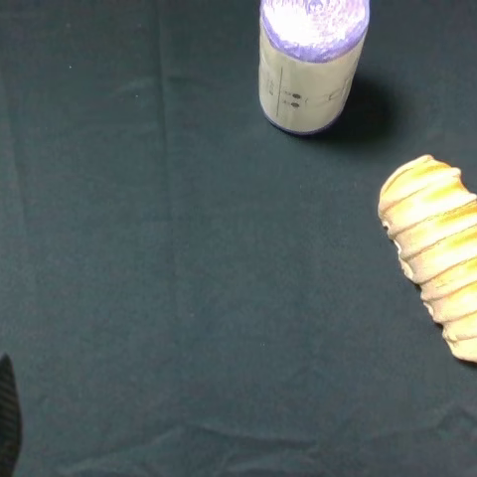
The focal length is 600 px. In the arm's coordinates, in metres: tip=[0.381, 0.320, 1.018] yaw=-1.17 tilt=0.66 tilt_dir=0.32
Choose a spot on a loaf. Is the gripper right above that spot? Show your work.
Loaf: pixel (457, 260)
Spot straight below the gripper: (221, 396)
Gap right in the image ~ 0.149 m
Gap up in the image ~ 0.081 m
Image right, in the arm's axes = (cos(yaw), sin(yaw)) = (cos(-1.17), sin(-1.17)) = (0.390, -0.921)
Image up, in the arm's axes = (-sin(yaw), cos(yaw)) = (0.921, 0.390)
Move = gap right * image right + gap up * image up = 0.149 * (0.390, -0.921) + 0.081 * (0.921, 0.390) = (0.133, -0.106) m
New position = tip + move = (0.381, 0.320) + (0.133, -0.106) = (0.514, 0.214) m
Distance to move = sqrt(0.133**2 + (-0.106)**2) = 0.170 m
Lined up (within 0.02 m)? 0.170 >= 0.02, so no
